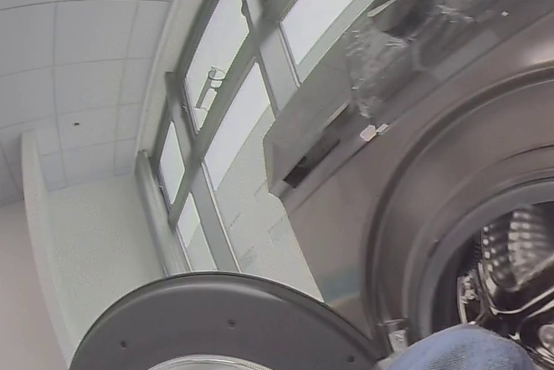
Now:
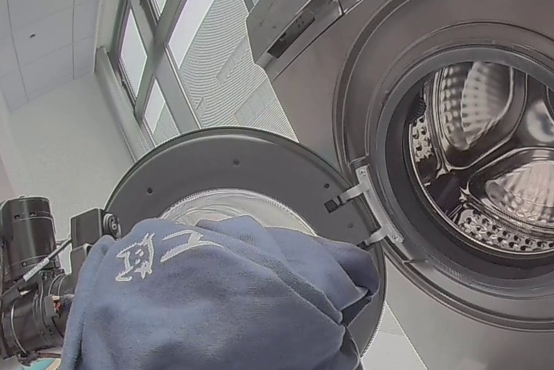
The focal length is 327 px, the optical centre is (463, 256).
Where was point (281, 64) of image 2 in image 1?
[299, 195]
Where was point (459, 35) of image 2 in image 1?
[543, 162]
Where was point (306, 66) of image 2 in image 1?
[329, 200]
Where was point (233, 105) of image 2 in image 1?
[261, 226]
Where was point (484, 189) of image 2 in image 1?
[538, 335]
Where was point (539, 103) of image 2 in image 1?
out of view
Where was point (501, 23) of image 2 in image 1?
out of view
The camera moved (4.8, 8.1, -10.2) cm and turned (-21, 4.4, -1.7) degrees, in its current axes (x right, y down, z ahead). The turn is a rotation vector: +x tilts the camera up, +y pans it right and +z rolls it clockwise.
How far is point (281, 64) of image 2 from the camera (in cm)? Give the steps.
In image 1: (299, 195)
Lens distortion: too large to triangulate
Estimated depth ≈ 40.1 cm
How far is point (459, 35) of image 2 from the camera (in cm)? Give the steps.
In image 1: (543, 162)
Lens distortion: too large to triangulate
Estimated depth ≈ 28.9 cm
